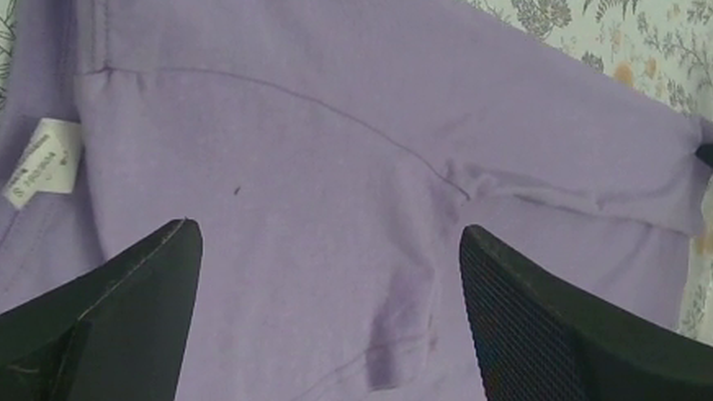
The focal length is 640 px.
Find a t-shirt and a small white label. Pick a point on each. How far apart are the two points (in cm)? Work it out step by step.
T-shirt: pixel (272, 87), depth ≈ 27.8 cm
Small white label: pixel (46, 169), depth ≈ 21.8 cm
Offset in the image plane ≈ 7.9 cm
Depth offset = 27.8 - 21.8 = 6.0 cm
Distance = √(offset in the image plane² + depth offset²) = √(7.9² + 6.0²) = 9.9 cm
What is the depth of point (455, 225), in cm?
37.3
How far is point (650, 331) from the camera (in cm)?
8.5
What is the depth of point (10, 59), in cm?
20.7
